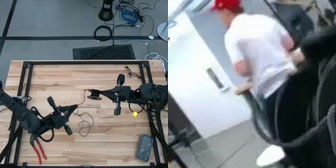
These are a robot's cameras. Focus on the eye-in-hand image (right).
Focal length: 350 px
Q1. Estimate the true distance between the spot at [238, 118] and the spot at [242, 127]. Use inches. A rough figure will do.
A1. 7 in

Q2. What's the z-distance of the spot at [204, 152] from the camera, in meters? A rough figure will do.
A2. 5.98 m

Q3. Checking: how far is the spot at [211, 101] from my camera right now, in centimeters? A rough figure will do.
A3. 575 cm

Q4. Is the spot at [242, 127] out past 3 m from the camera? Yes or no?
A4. Yes

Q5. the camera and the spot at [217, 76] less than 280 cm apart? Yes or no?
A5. No

